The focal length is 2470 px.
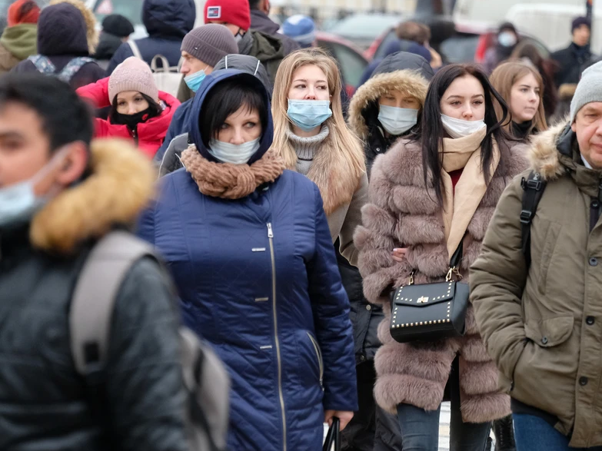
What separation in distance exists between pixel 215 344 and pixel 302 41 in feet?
47.7

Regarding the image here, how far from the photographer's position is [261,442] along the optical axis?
8.31 m

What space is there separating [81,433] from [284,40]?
43.0 ft

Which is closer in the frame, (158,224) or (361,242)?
(158,224)

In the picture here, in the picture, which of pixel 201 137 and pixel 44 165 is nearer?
pixel 44 165

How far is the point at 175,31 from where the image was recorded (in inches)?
746

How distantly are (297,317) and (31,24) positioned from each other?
12034 millimetres

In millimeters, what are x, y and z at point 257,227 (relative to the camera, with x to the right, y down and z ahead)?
(-148, 5, 8500)

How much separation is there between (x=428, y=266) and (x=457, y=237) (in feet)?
0.60

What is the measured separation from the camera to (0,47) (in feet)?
65.9

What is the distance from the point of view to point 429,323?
34.1 ft

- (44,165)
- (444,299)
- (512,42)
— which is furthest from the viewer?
(512,42)

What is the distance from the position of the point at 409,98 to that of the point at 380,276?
2471 mm

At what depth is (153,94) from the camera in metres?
14.4

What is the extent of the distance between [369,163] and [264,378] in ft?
16.7

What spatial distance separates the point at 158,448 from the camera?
16.3 ft

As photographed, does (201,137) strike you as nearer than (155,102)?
Yes

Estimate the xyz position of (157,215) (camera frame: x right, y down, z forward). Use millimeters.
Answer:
(-495, -35, 8556)

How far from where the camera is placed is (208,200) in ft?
28.3

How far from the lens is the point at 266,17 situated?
1964 centimetres

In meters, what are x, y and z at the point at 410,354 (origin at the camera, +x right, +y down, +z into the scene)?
(0.47, 0.56, 10.72)

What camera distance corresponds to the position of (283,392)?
8.42 metres

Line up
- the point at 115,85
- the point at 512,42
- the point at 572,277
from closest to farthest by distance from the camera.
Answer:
the point at 572,277 → the point at 115,85 → the point at 512,42
